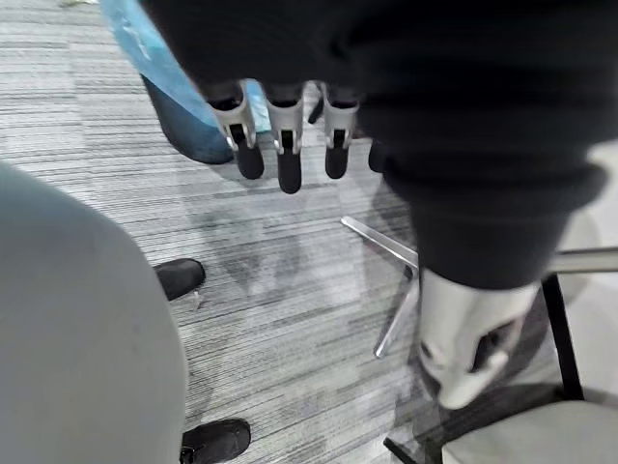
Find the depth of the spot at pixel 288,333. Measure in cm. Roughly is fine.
60 cm.
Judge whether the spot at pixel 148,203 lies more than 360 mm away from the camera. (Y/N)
Y.
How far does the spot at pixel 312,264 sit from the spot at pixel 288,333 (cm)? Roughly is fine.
15 cm.
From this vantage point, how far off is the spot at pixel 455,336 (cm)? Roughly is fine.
7 cm.
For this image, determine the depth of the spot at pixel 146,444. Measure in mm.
147 mm.
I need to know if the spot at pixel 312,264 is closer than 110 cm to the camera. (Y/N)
Y.
